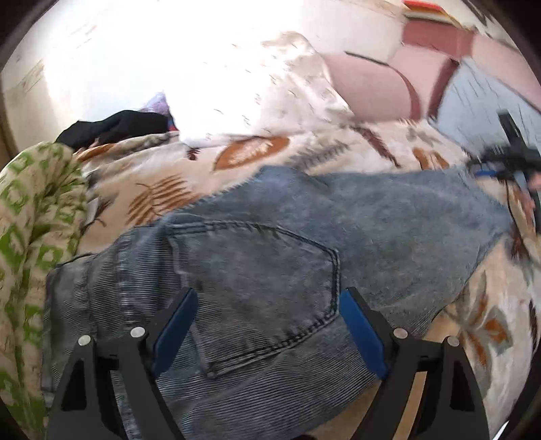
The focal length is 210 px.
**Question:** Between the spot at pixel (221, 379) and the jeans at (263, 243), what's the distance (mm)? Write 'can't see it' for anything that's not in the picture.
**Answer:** about 105 millimetres

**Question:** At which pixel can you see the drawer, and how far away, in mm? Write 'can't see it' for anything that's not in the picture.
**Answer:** can't see it

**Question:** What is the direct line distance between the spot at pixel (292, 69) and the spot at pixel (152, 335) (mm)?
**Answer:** about 474 millimetres

